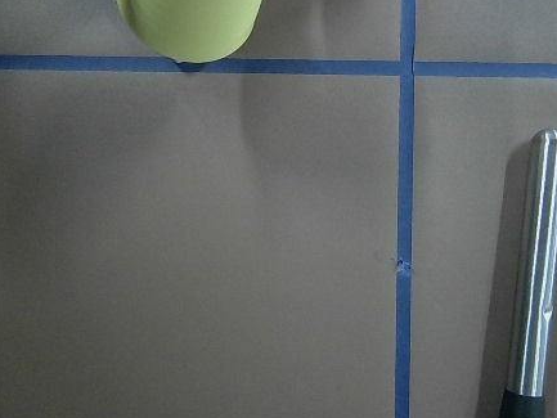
Query: How far off is the spot at column 465, row 55 from whoever took this picture? A rough figure will do. Reply in plain English.
Result: Around 395 mm.
Query: Estimate depth: the spot at column 50, row 185. A rough figure will do. Reply in plain English.
Result: Estimated at 404 mm.
Query: how far away is the spot at column 399, row 318 from the camera in this shot
A rough figure will do. Reply in plain English.
Result: Maybe 400 mm.
